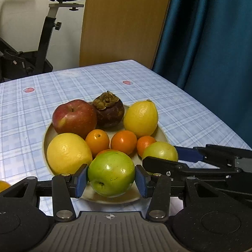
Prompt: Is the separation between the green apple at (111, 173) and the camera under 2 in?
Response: no

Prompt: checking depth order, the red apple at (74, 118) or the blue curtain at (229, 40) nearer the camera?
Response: red apple

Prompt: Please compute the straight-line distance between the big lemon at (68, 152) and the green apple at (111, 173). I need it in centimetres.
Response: 6

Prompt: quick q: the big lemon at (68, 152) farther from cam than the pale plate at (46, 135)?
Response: no

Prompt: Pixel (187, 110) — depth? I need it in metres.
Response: 0.38

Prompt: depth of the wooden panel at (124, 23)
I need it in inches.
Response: 20

